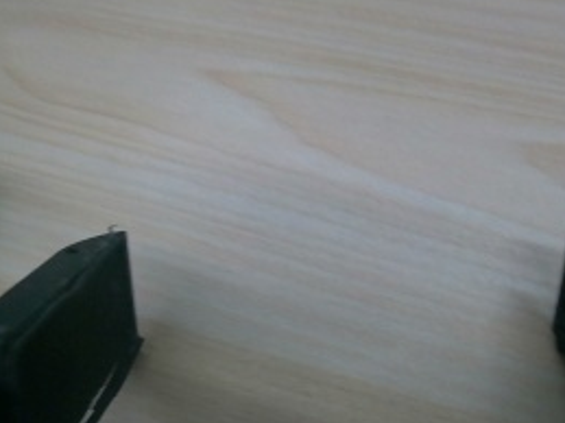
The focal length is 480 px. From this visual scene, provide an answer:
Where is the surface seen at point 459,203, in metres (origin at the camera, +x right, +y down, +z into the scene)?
(0.042, -0.002, 0.112)

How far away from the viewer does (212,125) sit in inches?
5.02

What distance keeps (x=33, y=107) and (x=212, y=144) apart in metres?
0.053

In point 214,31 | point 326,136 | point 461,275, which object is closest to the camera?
point 461,275

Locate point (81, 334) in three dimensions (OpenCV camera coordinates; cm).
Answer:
(-2.9, 1.8, 6.9)

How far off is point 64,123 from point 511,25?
5.15 inches

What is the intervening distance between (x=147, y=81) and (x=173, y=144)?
2.4 cm

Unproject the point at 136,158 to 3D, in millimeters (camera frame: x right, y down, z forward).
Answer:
(-38, -14, 124)

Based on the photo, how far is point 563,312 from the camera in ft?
0.290

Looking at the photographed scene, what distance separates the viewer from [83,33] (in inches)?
5.80

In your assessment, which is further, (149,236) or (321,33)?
(321,33)

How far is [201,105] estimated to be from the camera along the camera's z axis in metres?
0.131

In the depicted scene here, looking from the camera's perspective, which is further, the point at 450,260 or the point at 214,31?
the point at 214,31

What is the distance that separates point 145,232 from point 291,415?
0.176ft

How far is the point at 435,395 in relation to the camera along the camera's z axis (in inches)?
3.63

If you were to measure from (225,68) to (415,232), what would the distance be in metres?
0.071

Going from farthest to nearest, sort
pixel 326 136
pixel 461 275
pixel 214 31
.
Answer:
pixel 214 31
pixel 326 136
pixel 461 275

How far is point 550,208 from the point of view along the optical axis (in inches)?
4.31

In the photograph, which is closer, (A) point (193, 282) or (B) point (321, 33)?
(A) point (193, 282)

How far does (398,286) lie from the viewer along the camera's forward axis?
0.103 meters

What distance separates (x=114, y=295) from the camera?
7.8cm

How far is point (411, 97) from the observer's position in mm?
128

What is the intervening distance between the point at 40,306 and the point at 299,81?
0.306ft
